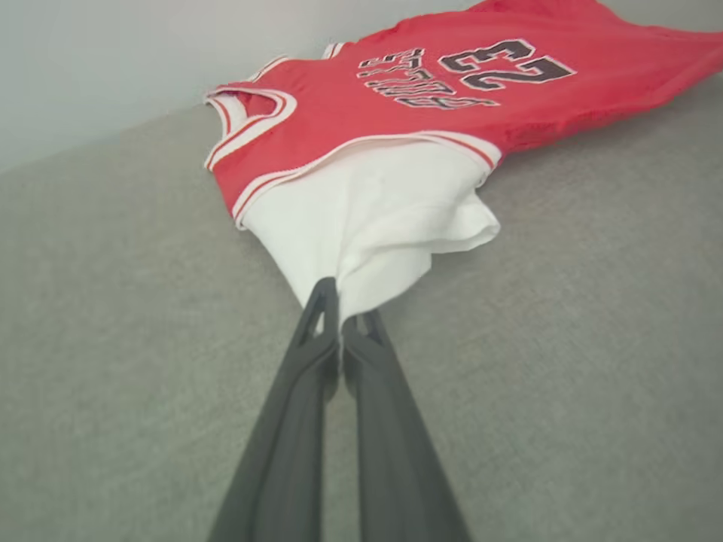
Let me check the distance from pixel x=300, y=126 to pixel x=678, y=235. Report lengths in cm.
26.0 cm
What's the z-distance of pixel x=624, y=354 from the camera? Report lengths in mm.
183 mm
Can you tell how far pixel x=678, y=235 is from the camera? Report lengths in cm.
21.5 cm
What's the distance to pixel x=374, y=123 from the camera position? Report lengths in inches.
10.4 in
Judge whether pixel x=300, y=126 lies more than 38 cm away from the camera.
no
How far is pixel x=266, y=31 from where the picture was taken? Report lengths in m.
0.476 m
